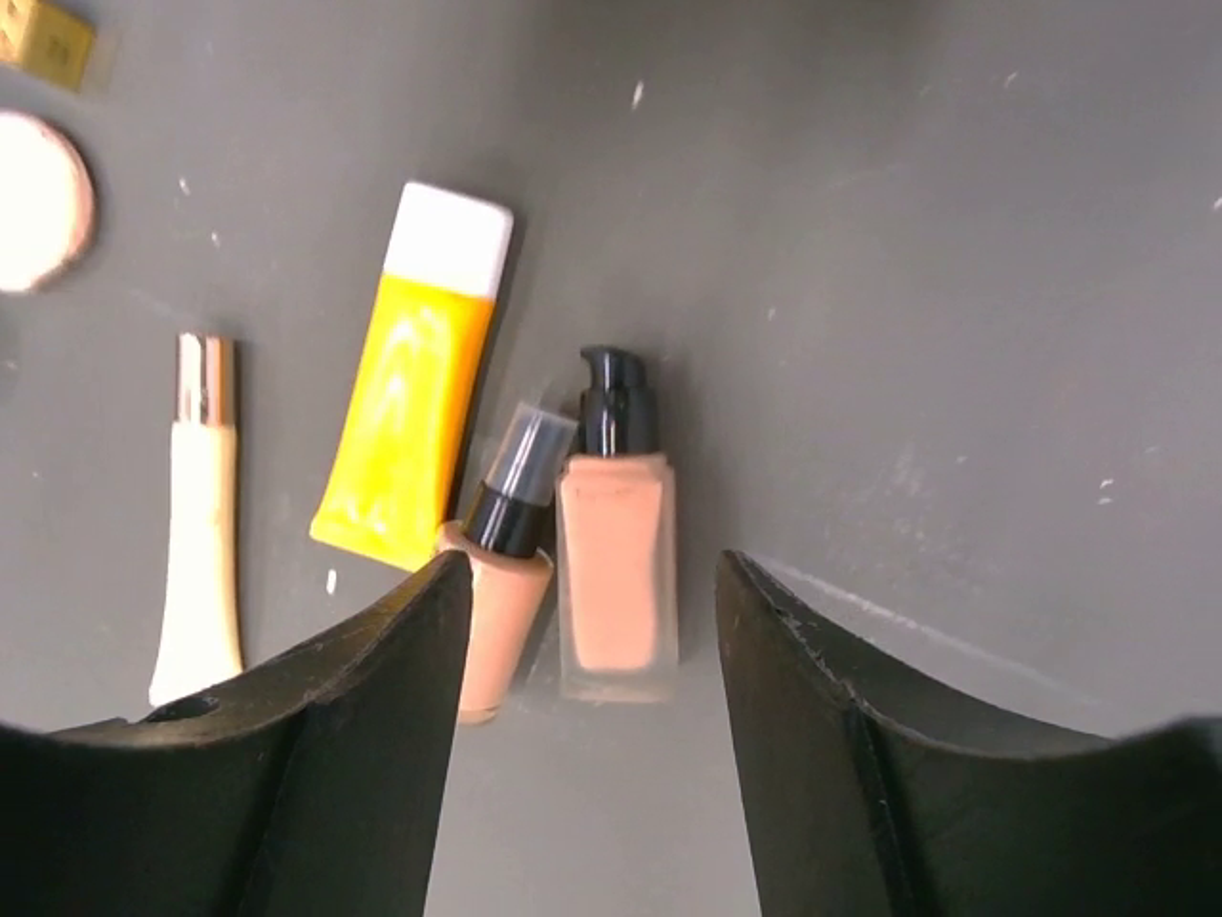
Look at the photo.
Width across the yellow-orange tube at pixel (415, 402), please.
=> I'd estimate 3.6 cm.
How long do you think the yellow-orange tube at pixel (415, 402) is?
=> Approximately 11.7 cm.
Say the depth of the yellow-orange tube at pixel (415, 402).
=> Close to 22.9 cm.
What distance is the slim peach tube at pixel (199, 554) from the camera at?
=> Close to 24.7 cm.
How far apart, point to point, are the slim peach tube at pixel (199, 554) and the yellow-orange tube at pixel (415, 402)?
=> roughly 9.3 cm
